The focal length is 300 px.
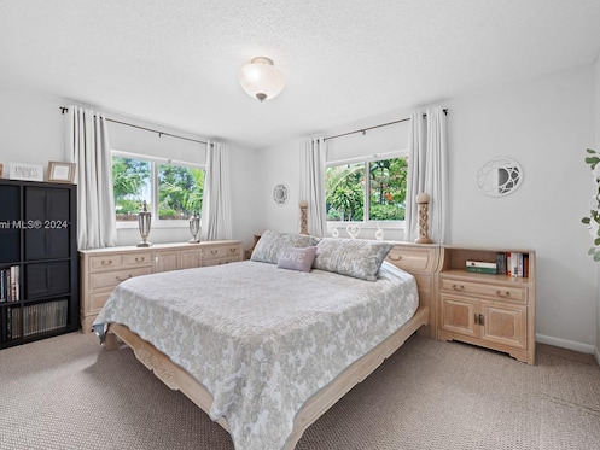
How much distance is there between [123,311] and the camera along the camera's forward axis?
89.9 inches

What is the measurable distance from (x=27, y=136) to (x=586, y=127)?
17.3 ft

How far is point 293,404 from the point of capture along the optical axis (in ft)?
4.43

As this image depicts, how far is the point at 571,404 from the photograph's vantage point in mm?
1834

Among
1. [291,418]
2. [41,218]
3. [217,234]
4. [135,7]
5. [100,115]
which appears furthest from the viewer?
[217,234]

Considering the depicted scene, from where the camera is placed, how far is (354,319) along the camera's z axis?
1.89 metres

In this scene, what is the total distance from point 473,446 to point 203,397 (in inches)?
55.4

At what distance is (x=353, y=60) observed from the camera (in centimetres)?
242

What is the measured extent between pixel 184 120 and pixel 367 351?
347cm

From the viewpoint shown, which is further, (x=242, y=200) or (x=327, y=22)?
(x=242, y=200)

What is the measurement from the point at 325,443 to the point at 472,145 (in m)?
3.00

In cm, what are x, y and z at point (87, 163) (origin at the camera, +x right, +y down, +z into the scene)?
(-238, -69, 330)

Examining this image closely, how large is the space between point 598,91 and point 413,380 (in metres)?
2.72

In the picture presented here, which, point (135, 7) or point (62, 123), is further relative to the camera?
point (62, 123)

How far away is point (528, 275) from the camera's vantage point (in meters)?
2.58

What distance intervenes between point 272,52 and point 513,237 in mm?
2763

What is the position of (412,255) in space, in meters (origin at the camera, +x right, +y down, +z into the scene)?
(1.17, 0.31, 3.07)

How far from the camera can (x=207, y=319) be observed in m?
1.64

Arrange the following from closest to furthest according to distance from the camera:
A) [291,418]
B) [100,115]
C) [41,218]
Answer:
[291,418] → [41,218] → [100,115]

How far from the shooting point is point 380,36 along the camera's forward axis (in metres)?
2.11

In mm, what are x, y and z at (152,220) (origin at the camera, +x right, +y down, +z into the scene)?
(-2026, -65, 4054)

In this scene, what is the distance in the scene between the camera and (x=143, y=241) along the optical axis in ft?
12.4

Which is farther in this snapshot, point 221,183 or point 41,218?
point 221,183
